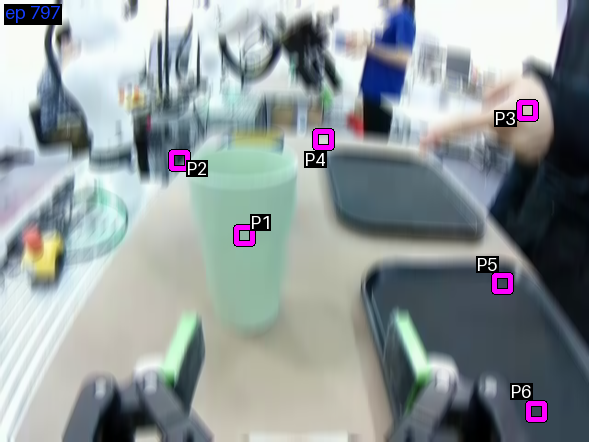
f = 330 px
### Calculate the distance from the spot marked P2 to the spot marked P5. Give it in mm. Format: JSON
{"estimate_mm": 2111}

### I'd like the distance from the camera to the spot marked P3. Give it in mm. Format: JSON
{"estimate_mm": 238}

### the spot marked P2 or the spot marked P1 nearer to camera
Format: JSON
{"estimate": "spot marked P1"}

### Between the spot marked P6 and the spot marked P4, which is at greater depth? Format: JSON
{"estimate": "spot marked P4"}

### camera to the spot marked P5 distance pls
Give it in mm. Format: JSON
{"estimate_mm": 378}

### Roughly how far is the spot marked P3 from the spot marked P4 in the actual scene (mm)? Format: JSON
{"estimate_mm": 655}

